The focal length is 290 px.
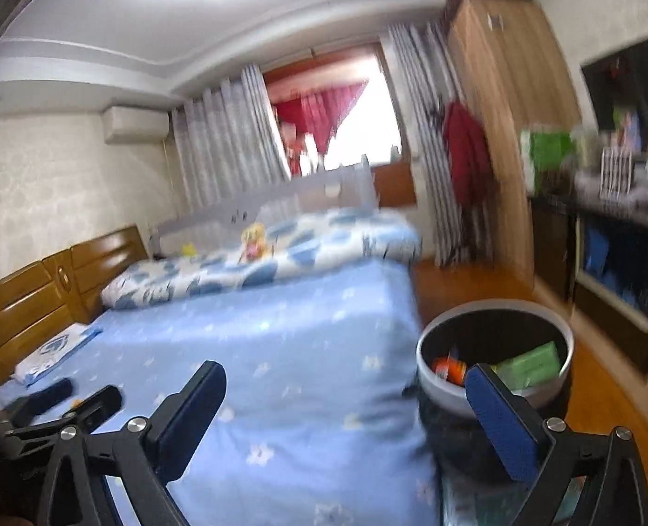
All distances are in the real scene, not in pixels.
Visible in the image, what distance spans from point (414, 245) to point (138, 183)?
2.44m

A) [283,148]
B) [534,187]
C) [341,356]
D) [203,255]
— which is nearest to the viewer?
[341,356]

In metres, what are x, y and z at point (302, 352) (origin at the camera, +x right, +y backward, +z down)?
(-0.048, -0.595, 0.190)

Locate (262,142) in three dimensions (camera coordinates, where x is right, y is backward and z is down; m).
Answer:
(-0.547, -2.352, -1.068)

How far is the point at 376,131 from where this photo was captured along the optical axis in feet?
9.56

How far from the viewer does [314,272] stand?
1159mm

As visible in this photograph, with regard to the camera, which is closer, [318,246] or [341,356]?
[341,356]

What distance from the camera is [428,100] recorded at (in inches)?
76.96

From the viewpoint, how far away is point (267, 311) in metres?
0.93

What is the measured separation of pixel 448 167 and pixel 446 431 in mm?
2241

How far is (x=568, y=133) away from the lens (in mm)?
1050

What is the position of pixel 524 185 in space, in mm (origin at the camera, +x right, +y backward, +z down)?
(1143, -1324, -470)

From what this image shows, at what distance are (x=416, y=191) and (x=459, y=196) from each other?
55.4 cm

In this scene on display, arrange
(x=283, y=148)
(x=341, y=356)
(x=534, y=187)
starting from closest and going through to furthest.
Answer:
(x=341, y=356) < (x=534, y=187) < (x=283, y=148)

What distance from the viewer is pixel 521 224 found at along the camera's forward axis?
1.49 m

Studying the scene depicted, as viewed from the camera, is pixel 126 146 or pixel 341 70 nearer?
pixel 126 146

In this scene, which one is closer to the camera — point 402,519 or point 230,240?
point 402,519

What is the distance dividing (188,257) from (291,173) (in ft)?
3.80

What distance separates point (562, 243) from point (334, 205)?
1300 millimetres

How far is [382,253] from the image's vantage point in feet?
3.66

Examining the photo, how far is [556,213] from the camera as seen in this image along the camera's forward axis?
1.02 m

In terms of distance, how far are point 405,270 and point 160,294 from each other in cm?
127.9

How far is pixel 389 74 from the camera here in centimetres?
209.9
